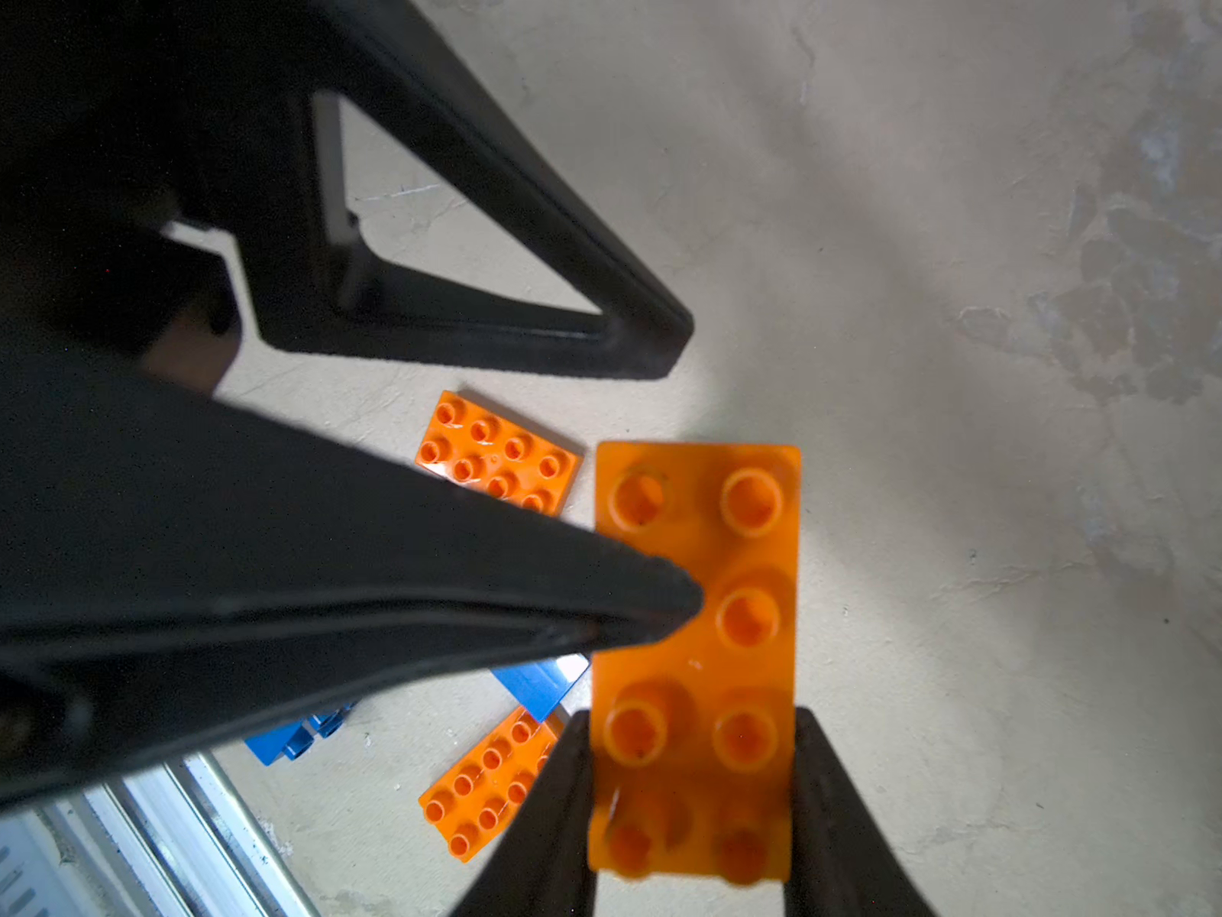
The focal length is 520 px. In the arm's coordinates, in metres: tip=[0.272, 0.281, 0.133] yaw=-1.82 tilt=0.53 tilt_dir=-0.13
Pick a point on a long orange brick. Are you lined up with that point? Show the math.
Long orange brick: pixel (698, 675)
Going straight down, the gripper lands at: (692, 748)
Gap right in the picture ≈ 0.002 m
Gap up in the picture ≈ 0.017 m
Picture right, in the arm's axes = (cos(yaw), sin(yaw)) = (cos(-1.82), sin(-1.82)) = (-0.247, -0.969)
Picture up, in the arm's axes = (-sin(yaw), cos(yaw)) = (0.969, -0.247)
Move = gap right · picture right + gap up · picture up = 0.002 · (-0.247, -0.969) + 0.017 · (0.969, -0.247) = (0.016, -0.006) m
Target = tip + move = (0.272, 0.281) + (0.016, -0.006) = (0.288, 0.275) m
Distance to move = √(0.016² + (-0.006)²) = 0.017 m
Lined up (within 0.02 m)? 0.017 < 0.02, so yes
